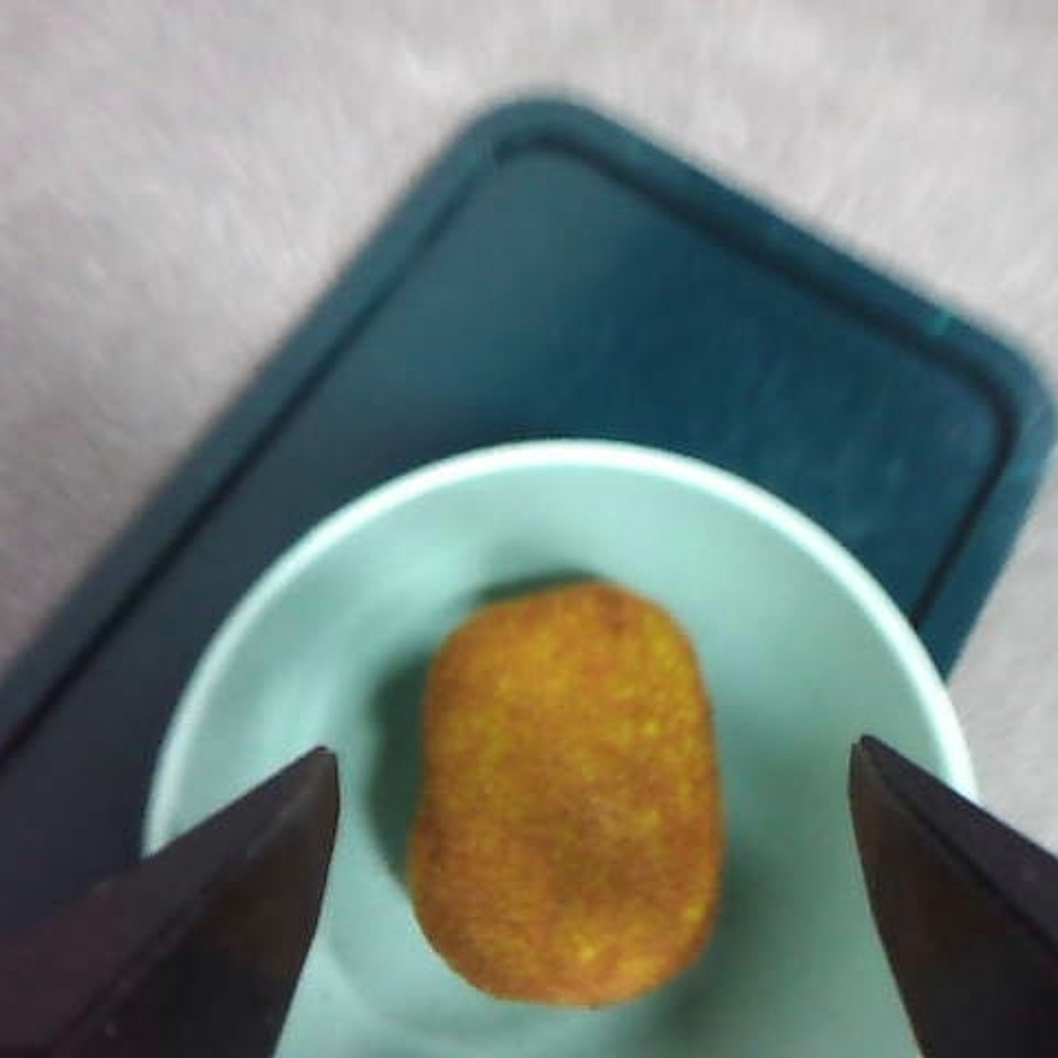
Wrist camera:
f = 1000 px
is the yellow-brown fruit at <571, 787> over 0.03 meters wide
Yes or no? Yes
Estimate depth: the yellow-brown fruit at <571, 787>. 0.161 meters
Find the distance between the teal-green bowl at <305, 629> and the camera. 0.170 meters
